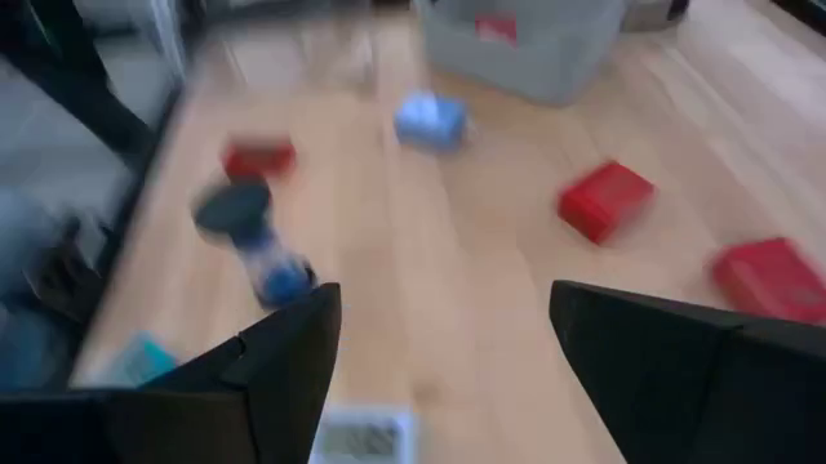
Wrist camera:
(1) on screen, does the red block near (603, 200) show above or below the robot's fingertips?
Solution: above
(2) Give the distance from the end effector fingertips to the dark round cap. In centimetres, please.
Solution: approx. 18.1 centimetres
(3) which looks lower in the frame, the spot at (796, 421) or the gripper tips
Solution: the spot at (796, 421)
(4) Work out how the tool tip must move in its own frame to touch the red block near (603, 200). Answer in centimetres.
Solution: 13.0 centimetres right; 3.1 centimetres down; 20.1 centimetres forward
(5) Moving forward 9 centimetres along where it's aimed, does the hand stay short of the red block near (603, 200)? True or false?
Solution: true
